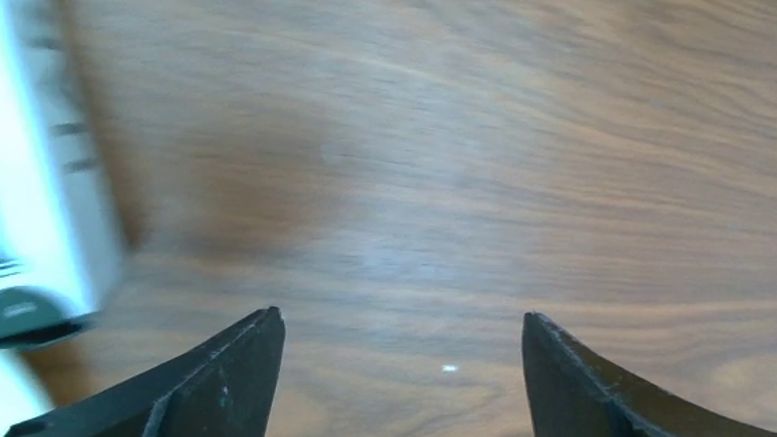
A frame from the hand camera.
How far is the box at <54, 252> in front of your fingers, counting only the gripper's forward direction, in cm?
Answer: 0.6 cm.
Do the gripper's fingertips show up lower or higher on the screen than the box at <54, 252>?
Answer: Lower.
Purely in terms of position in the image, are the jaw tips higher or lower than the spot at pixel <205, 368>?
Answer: Higher.
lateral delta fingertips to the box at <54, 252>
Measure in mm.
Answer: 86 mm left.
